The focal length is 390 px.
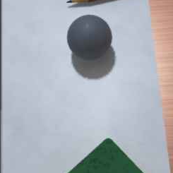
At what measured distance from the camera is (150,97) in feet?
1.183

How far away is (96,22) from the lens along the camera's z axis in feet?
1.149

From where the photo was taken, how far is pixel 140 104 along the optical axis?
0.359 m

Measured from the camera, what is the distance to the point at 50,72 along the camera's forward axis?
38.0cm

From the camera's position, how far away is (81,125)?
0.356 metres

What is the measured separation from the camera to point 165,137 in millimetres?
344

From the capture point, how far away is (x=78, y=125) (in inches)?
14.02

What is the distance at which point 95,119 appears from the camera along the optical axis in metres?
0.357
